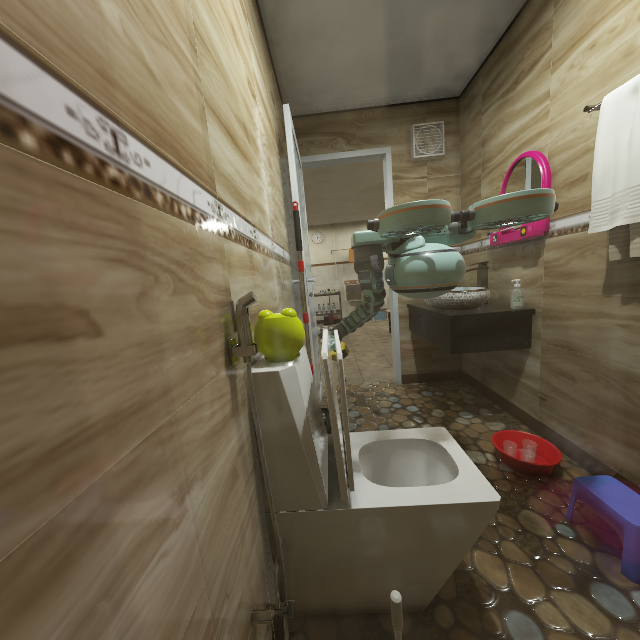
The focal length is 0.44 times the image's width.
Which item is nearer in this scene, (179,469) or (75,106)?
(75,106)

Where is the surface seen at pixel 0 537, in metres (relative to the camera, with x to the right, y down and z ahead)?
(-0.224, 0.153, 0.178)

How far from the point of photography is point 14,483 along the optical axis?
18.8 centimetres

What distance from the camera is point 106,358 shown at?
10.71 inches

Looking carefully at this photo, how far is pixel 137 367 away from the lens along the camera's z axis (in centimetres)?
31.4

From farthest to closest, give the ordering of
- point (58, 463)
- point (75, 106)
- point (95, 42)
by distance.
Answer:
point (95, 42) > point (75, 106) > point (58, 463)

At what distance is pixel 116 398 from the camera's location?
28.0 centimetres

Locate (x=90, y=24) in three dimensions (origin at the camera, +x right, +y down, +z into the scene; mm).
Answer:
(-261, -336, 288)

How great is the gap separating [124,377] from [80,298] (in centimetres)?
9.9

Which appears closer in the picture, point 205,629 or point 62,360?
point 62,360

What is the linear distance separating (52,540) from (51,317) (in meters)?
0.185

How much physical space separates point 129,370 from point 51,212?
17.4 centimetres

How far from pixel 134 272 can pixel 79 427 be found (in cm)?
18.2

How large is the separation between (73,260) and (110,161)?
0.141 metres

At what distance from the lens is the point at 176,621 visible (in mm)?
344

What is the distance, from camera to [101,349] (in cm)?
26.7

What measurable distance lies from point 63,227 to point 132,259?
3.26 inches

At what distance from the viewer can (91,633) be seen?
9.17 inches

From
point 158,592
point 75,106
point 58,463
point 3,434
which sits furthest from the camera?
point 158,592

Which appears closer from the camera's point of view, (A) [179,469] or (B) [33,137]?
(B) [33,137]

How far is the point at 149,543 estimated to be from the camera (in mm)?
309

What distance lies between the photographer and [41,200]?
22.2cm

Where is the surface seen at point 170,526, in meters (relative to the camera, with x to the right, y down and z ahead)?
(-0.206, 0.284, 0.348)
